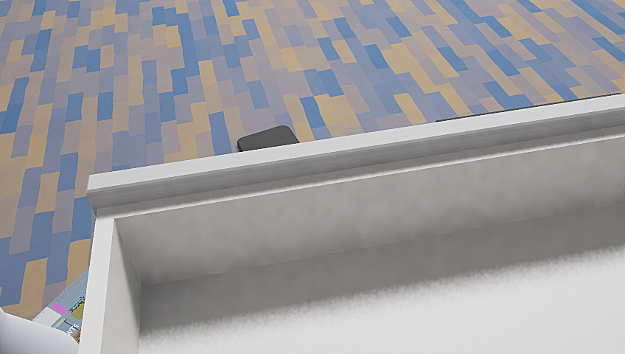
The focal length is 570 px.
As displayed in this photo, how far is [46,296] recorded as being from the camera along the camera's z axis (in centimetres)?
60.7

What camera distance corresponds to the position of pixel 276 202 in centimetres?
26.5

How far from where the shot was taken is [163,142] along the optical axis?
2.597ft

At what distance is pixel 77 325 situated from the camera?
0.488 metres

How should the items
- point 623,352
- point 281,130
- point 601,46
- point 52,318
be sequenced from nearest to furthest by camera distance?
point 623,352
point 52,318
point 281,130
point 601,46

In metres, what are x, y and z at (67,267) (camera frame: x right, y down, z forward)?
(-0.273, 0.101, 0.635)

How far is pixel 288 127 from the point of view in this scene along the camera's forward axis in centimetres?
79.3

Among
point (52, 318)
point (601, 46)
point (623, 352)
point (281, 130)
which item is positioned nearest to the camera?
point (623, 352)

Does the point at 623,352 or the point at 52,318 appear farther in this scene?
the point at 52,318

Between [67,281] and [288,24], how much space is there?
0.605m

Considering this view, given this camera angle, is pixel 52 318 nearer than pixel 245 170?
No

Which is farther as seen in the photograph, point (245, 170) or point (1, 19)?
point (1, 19)

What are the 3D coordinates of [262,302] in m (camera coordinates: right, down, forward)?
(-0.025, 0.061, 0.277)

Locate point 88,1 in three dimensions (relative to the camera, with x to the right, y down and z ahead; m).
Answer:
(-0.448, -0.351, 1.137)

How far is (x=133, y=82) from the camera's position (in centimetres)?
90.9

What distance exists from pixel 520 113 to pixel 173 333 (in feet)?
0.645

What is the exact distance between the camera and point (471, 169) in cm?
27.4

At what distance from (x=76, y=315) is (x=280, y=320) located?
11.83 inches

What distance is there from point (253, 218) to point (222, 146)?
20.58 inches

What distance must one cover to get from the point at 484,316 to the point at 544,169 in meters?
0.079

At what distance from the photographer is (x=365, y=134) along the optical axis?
0.890ft

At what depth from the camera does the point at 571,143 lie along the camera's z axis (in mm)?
277

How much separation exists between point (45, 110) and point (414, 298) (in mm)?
760
